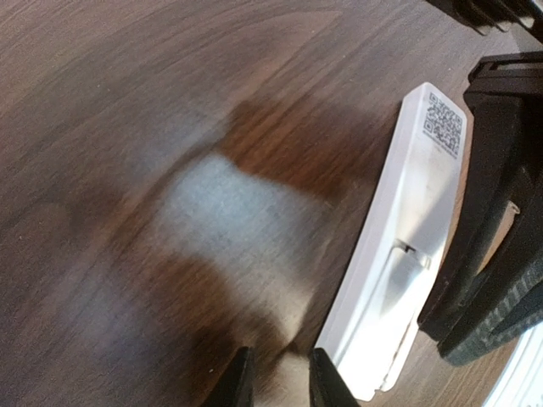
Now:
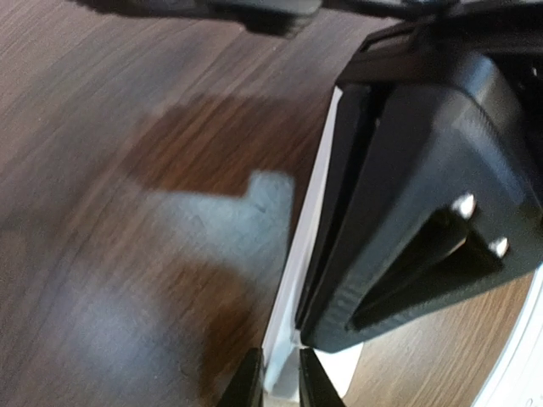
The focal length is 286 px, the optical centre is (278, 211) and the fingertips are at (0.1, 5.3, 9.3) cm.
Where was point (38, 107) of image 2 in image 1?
[97, 73]
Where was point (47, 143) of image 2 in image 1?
[108, 112]
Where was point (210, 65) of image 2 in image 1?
[287, 62]
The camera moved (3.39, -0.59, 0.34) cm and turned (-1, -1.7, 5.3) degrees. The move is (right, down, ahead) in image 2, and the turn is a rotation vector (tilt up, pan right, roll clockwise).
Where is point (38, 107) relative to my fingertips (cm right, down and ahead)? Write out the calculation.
Match in image 1: (97, 73)
Lens distortion: too large to triangulate
Estimated depth ≈ 10.2 cm
Right of the camera ≈ -12.1 cm
Down from the camera ≈ -5.3 cm
Offset = (right, down, depth) - fingertips = (-12.1, -5.3, 10.2) - (0.1, 5.3, 9.3) = (-12.2, -10.6, 0.9) cm
Between the fingers? no
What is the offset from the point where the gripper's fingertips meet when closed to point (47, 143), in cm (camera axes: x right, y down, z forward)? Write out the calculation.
Match in image 1: (108, 112)
Lens distortion: too large to triangulate
Estimated depth ≈ 10.2 cm
Right of the camera ≈ -10.9 cm
Down from the camera ≈ -3.2 cm
Offset = (right, down, depth) - fingertips = (-10.9, -3.2, 10.2) - (0.1, 5.3, 9.3) = (-11.0, -8.5, 0.9) cm
Between the fingers? no
